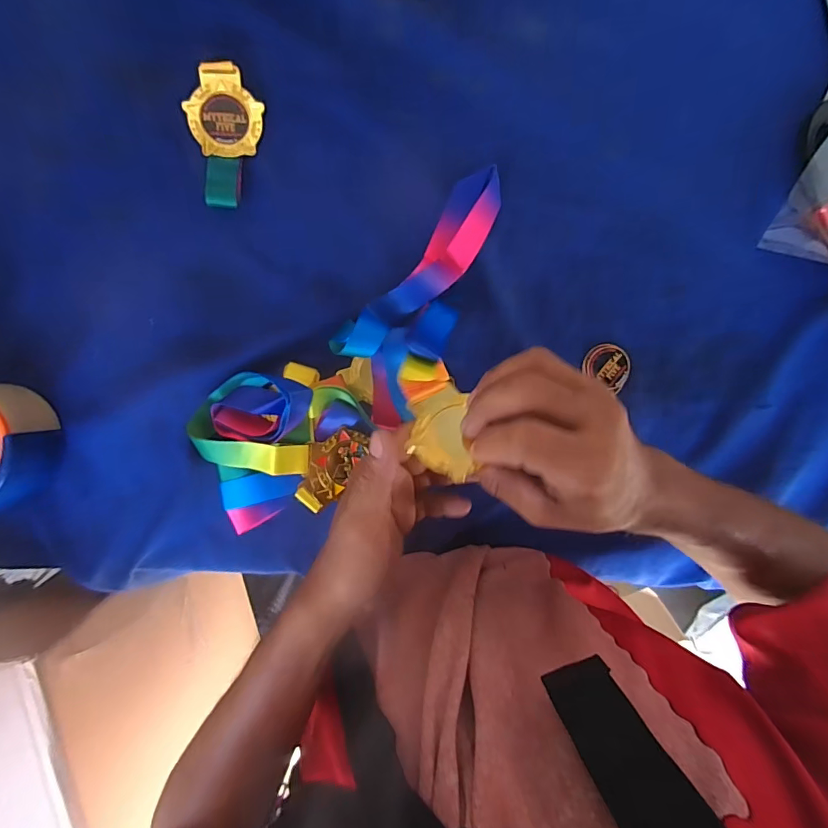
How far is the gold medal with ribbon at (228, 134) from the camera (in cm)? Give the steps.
Opposite edges: (201, 63), (236, 207)
True span ≈ 12.5 cm
Span in the image = sqrt((236 - 201)^2 + (207 - 63)^2) = 148 px
Focal length ≈ 460 px
Distance = focal length * true span / span in the image = 460 * 12.5 / 148 = 38.9 cm
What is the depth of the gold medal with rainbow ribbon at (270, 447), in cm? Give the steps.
Opposite edges: (187, 428), (374, 428)
True span ≈ 16.3 cm
Span in the image = 374 - 187 = 187 px
Distance = focal length * true span / span in the image = 460 * 16.3 / 187 = 40.1 cm
